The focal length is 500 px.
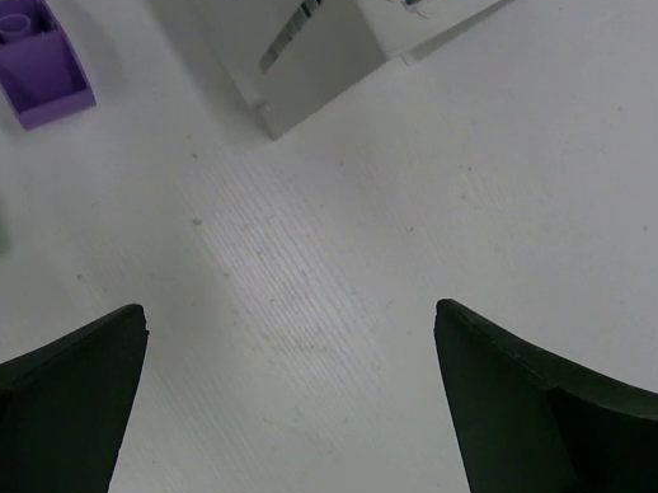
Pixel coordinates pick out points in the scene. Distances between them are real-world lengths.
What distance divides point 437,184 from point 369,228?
55 mm

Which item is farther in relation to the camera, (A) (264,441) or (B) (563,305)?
(B) (563,305)

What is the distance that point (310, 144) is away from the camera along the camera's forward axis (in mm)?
288

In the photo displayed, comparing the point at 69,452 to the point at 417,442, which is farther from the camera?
the point at 417,442

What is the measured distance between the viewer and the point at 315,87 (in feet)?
0.67

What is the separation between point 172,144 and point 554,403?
0.23 metres

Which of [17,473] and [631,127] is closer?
[17,473]

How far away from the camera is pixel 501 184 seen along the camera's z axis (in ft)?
1.11

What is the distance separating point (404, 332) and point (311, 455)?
0.09 meters

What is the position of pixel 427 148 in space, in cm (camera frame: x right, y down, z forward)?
(6.1, -6.1, 31.6)

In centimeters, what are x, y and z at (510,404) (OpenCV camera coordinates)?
(3.4, 3.0, 9.5)

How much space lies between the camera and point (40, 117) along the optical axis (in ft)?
0.74

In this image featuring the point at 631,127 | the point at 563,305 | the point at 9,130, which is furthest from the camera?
the point at 631,127

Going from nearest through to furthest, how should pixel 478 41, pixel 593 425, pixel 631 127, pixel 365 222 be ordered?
pixel 593 425
pixel 365 222
pixel 478 41
pixel 631 127

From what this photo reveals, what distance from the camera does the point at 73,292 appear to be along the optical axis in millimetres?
242

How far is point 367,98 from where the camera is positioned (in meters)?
0.30

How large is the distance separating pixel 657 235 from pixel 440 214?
196 mm

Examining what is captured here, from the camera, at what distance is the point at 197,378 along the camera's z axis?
0.868 feet

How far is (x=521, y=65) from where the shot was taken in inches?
13.53

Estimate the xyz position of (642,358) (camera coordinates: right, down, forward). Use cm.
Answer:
(23.7, 8.5, 38.6)

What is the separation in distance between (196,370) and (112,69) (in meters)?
0.16

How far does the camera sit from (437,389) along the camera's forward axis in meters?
0.32

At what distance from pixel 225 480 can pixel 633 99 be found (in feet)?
1.27
